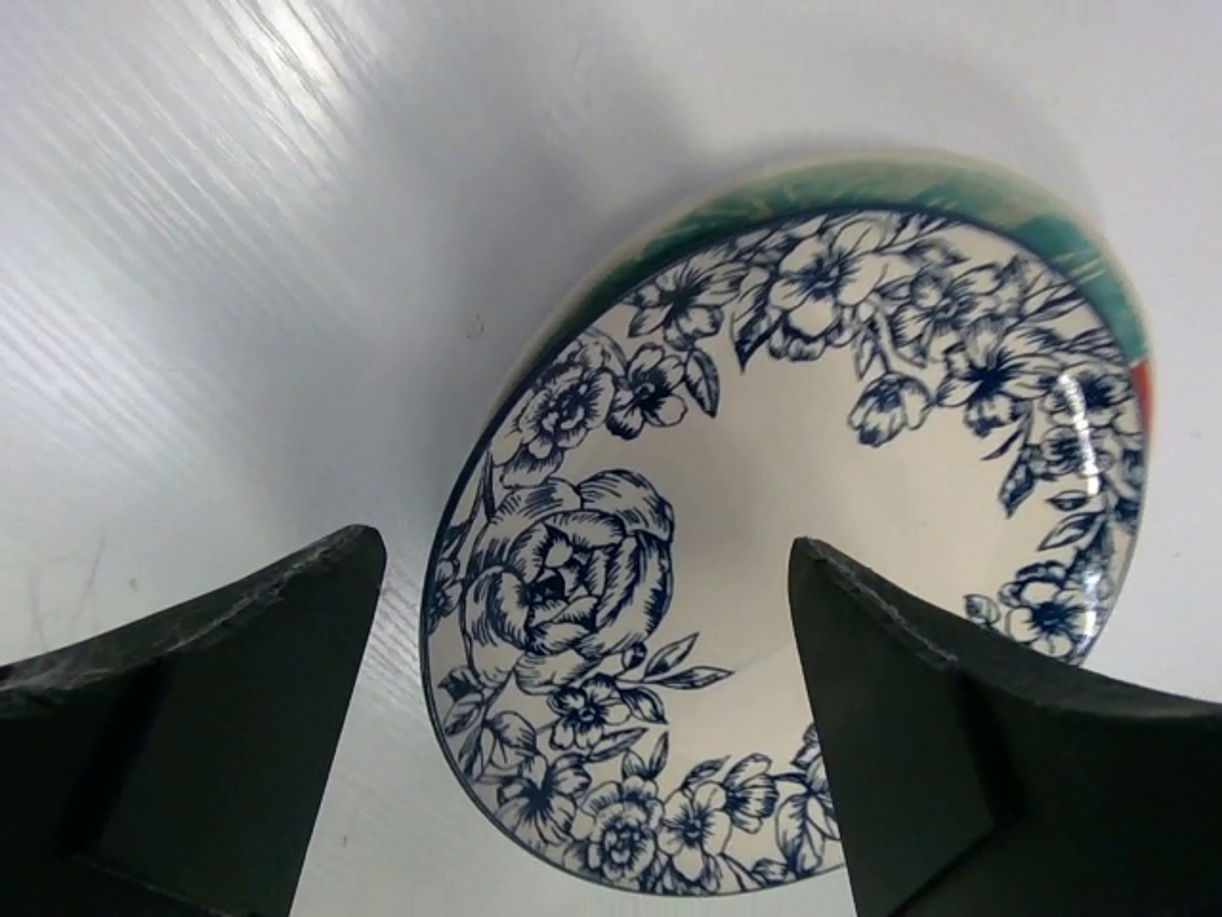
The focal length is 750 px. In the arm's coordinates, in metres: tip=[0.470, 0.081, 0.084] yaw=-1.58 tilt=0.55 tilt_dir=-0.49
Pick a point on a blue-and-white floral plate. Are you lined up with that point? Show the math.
Blue-and-white floral plate: at (881, 358)
Going straight down, the gripper lands at: (545, 476)
Gap right in the image ≈ 0.093 m
Gap up in the image ≈ 0.022 m
Image right, in the arm's axes = (cos(yaw), sin(yaw)) = (cos(-1.58), sin(-1.58)) = (-0.009, -1.000)
Image up, in the arm's axes = (-sin(yaw), cos(yaw)) = (1.000, -0.009)
Move = gap right · image right + gap up · image up = 0.093 · (-0.009, -1.000) + 0.022 · (1.000, -0.009) = (0.021, -0.093) m
Target = tip + move = (0.470, 0.081) + (0.021, -0.093) = (0.491, -0.012) m
Distance to move = √(0.021² + (-0.093)²) = 0.095 m
Lined up (within 0.02 m)? 0.095 ≥ 0.02, so no
